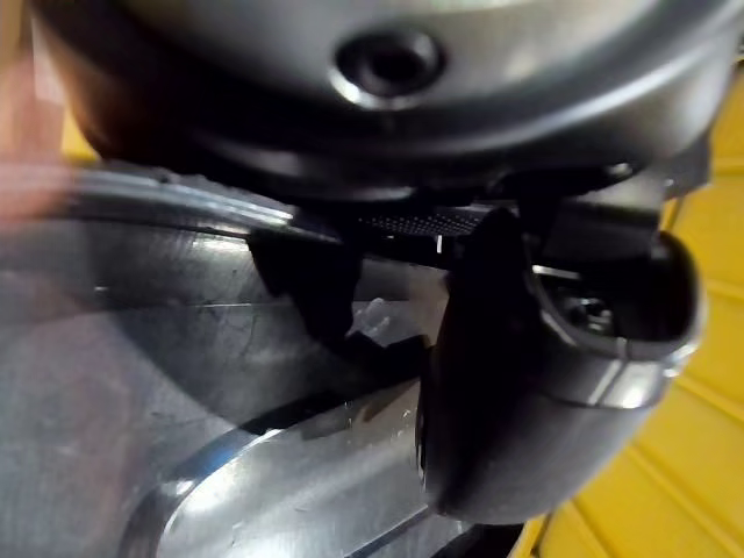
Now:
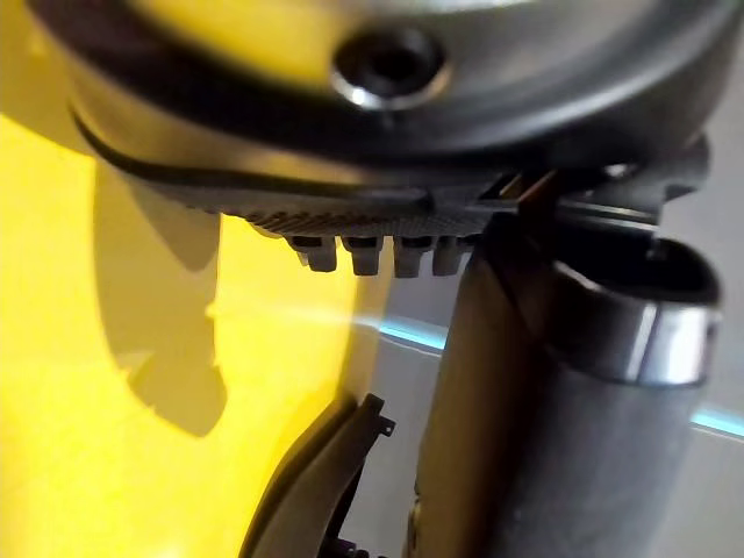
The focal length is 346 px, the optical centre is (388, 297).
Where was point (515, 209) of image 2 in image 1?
on the gripper
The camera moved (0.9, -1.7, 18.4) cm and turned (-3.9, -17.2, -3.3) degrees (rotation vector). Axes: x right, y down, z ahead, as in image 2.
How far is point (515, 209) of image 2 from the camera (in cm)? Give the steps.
Same point in image 1: it moves with the camera, so can't triangulate
Depth ≈ 6.1 cm
